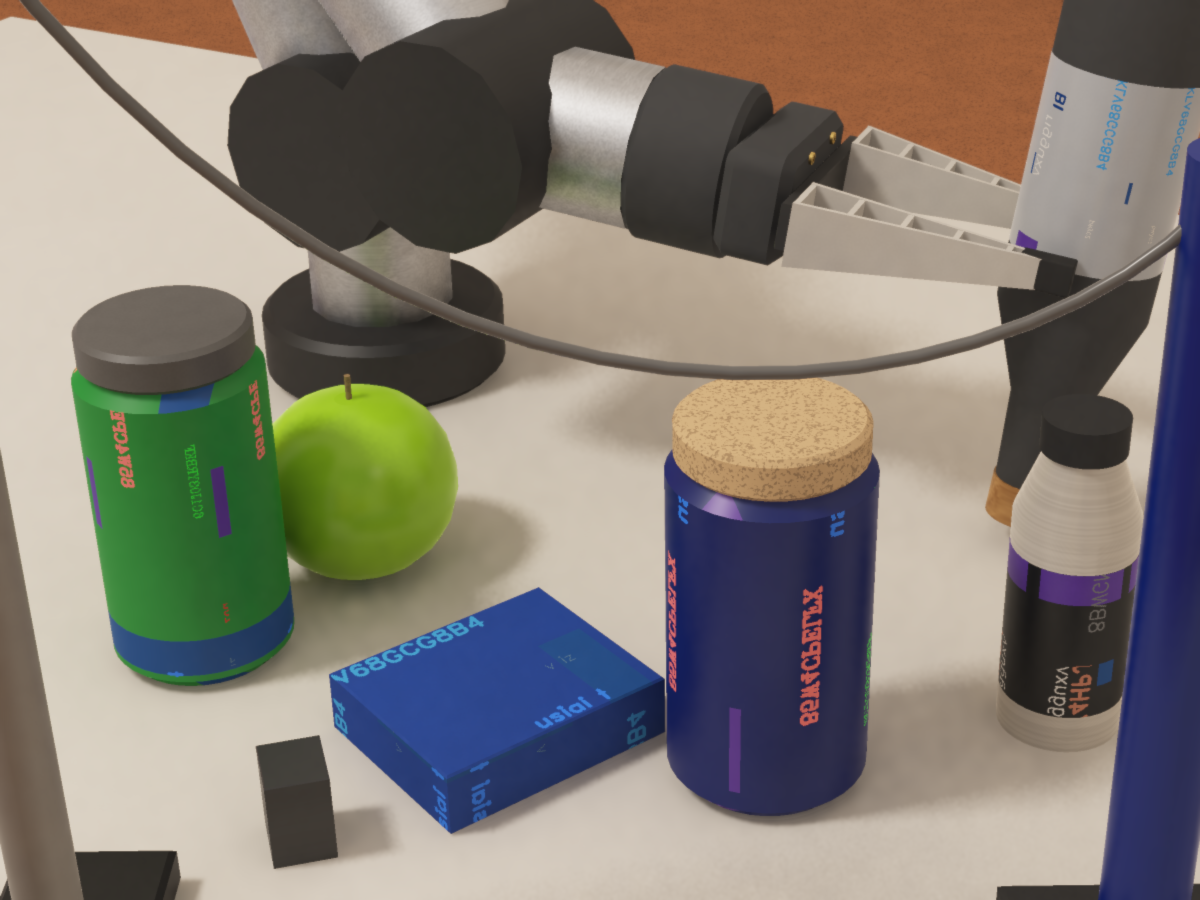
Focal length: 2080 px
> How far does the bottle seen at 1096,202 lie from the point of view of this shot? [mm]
774
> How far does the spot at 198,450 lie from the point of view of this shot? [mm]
738
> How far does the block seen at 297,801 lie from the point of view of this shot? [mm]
685
